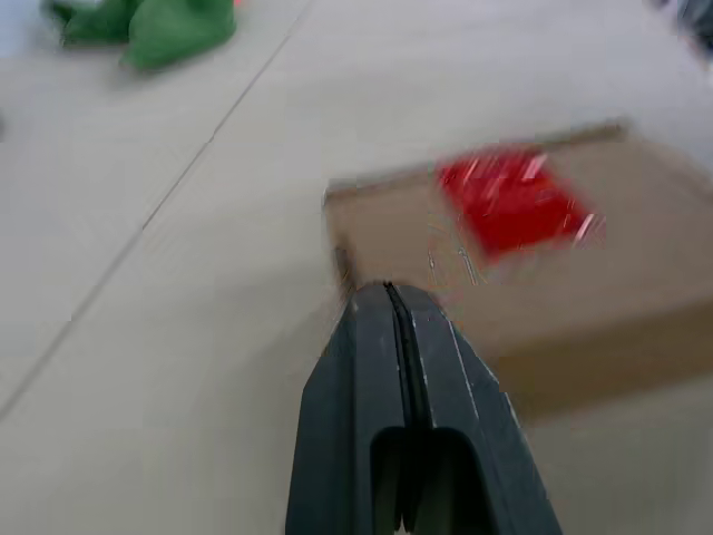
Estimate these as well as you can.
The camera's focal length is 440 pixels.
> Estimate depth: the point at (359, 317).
approx. 0.069 meters
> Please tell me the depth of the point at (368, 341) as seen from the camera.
approx. 0.065 meters
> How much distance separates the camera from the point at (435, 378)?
approx. 0.062 meters
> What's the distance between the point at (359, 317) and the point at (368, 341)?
approx. 0.006 meters
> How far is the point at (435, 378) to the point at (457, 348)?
approx. 0.008 meters
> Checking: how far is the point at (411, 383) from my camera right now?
approx. 0.062 meters
